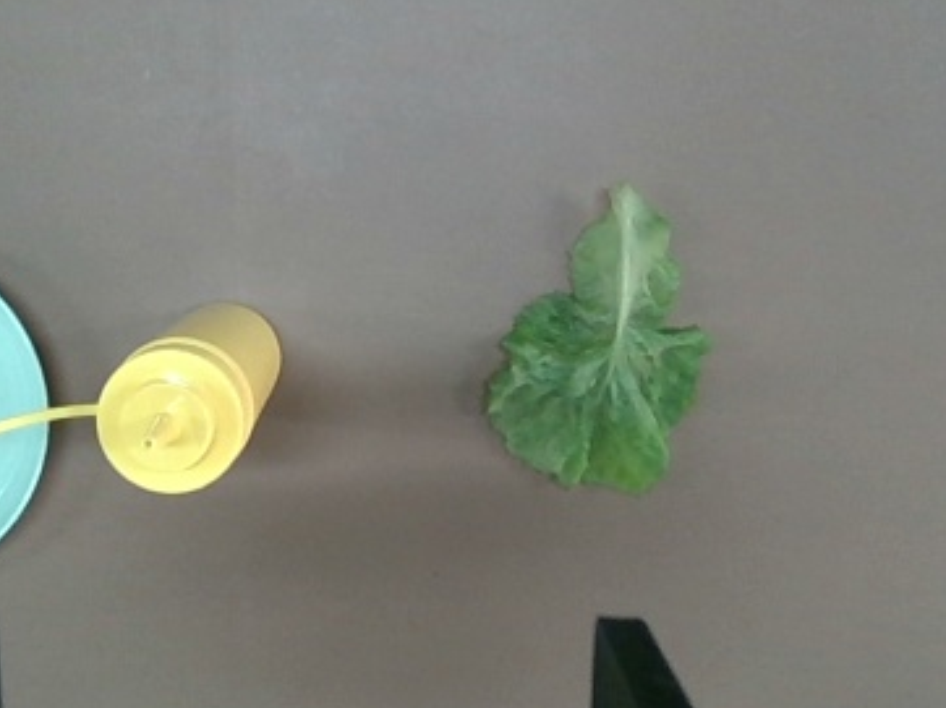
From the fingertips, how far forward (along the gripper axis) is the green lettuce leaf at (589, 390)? 395 millimeters along the approach axis.
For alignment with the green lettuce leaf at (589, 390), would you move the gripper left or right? For the green lettuce leaf at (589, 390), it's right.
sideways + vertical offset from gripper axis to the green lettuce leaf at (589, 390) Shift 135 millimeters right and 50 millimeters down.
